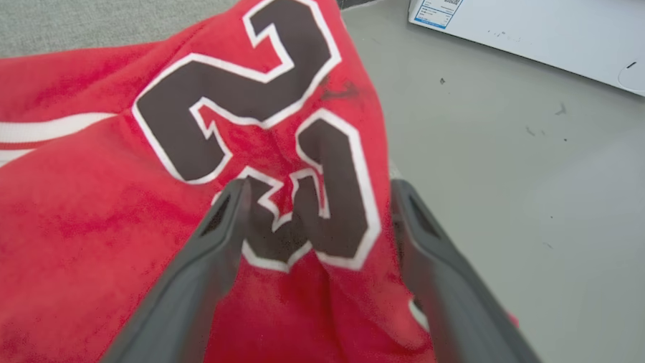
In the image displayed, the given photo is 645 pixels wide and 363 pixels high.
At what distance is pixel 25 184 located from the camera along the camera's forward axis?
108 mm

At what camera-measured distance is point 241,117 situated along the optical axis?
123mm

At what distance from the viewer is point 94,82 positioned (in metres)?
0.142

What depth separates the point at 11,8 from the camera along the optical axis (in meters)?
0.167

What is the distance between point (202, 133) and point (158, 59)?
4.6 cm

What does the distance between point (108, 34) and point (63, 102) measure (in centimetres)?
6.1

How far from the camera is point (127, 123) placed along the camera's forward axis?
0.135m

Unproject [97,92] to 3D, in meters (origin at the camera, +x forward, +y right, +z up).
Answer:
(0.139, -0.093, 0.037)

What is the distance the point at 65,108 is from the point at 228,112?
0.071 metres

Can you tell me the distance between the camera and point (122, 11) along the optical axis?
0.186 metres

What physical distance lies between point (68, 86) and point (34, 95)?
0.041ft

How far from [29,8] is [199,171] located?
5.68 inches

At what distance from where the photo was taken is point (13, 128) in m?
0.126

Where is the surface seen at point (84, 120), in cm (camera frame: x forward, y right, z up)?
(13.5, -9.5, 2.4)

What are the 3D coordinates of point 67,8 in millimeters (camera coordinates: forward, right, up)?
(176, -137, 92)

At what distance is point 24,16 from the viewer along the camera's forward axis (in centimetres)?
16.7

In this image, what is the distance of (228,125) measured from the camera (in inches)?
4.92
